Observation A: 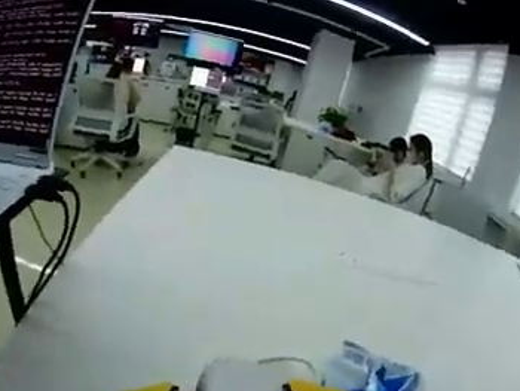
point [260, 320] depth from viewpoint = 39.0 centimeters.
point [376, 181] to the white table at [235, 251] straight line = 209.8 centimeters.
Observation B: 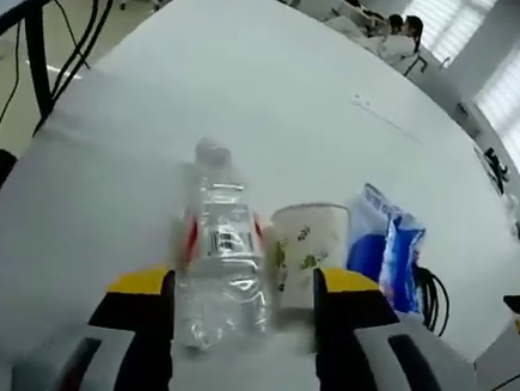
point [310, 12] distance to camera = 245.6 centimeters.
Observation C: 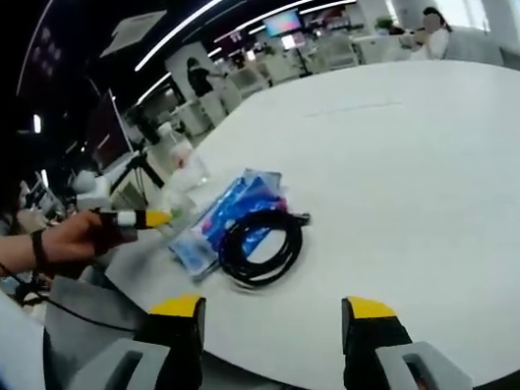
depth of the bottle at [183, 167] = 47.6 centimeters.
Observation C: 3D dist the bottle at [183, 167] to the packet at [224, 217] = 23.8 centimeters.
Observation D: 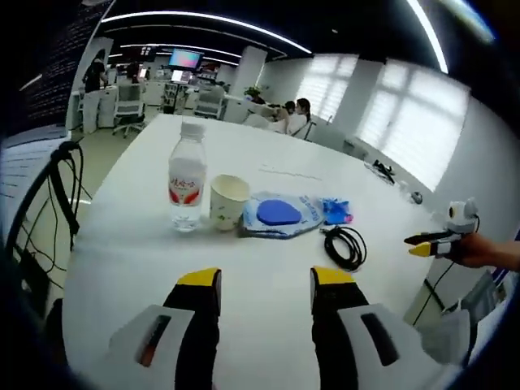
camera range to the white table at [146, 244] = 21.6 centimeters.
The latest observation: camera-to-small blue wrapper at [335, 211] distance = 47.5 centimeters.
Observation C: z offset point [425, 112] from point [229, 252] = 6.6 centimeters.
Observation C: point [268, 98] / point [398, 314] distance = 96.0 centimeters.
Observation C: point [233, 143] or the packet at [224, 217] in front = The packet at [224, 217].
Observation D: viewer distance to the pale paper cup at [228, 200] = 25.1 centimeters.
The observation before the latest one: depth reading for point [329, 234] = 24.4 centimeters.
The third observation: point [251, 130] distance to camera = 64.7 centimeters.
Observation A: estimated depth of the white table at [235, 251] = 53.7 centimeters.
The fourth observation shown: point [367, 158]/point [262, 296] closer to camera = Point [262, 296].
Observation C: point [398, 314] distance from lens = 13.6 centimeters.
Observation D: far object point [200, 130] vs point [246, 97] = Point [246, 97].
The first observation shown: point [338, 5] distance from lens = 453.8 centimeters.
